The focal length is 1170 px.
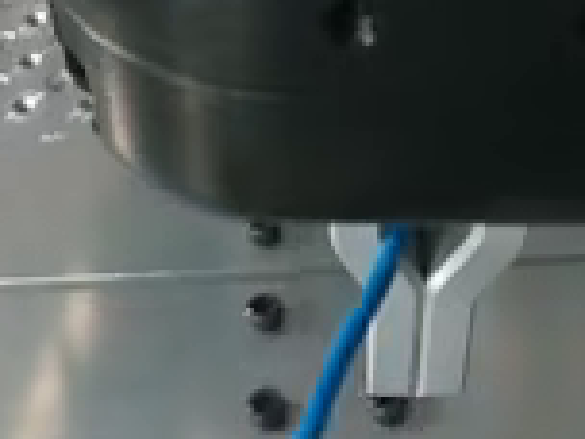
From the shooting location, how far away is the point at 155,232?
331mm

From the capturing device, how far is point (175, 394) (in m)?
0.296

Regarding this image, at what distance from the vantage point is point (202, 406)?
29.4 cm

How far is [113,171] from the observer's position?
1.140ft

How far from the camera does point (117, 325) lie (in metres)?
0.311

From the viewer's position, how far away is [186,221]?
1.095 ft

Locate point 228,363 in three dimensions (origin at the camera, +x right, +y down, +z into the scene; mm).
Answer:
(-16, 37, 301)

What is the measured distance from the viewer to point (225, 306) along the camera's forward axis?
0.314 metres

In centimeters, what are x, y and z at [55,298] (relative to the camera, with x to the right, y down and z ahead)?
(-6.4, 2.1, 31.8)

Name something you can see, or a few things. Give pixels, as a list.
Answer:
- blue cable (317,410)

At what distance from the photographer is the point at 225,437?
28.8 centimetres
